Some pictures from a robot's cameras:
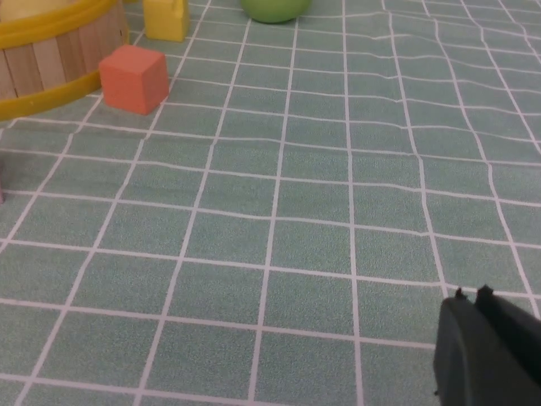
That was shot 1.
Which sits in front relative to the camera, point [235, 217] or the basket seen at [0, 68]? point [235, 217]
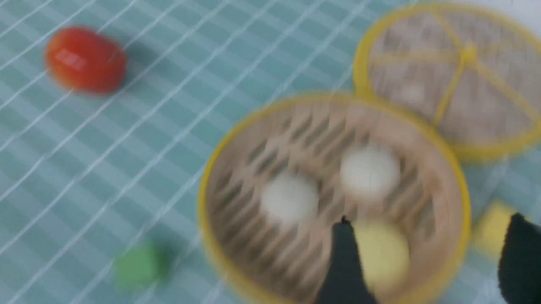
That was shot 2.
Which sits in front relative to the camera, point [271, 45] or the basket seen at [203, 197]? the basket seen at [203, 197]
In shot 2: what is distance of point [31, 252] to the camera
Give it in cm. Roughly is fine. approx. 44 cm
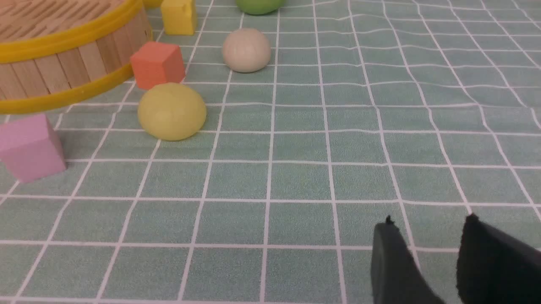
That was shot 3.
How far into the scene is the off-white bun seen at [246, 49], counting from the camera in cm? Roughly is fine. approx. 40 cm
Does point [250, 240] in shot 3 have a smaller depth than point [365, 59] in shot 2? yes
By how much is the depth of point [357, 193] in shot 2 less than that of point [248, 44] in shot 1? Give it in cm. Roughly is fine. 11 cm
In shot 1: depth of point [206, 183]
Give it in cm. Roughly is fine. approx. 32 cm
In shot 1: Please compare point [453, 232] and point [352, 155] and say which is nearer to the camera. point [453, 232]
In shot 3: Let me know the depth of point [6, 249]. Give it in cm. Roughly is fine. approx. 26 cm
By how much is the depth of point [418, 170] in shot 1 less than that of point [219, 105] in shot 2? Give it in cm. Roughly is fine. 16 cm
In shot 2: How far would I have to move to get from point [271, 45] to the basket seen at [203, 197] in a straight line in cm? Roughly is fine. approx. 28 cm
